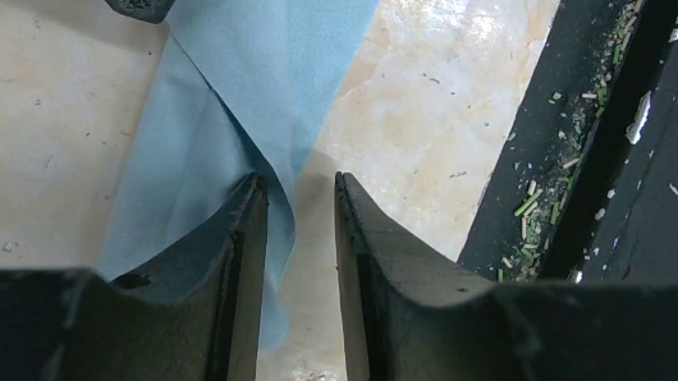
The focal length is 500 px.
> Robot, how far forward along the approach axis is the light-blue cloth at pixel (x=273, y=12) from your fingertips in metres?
0.037
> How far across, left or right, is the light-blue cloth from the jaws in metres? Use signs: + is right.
-0.009
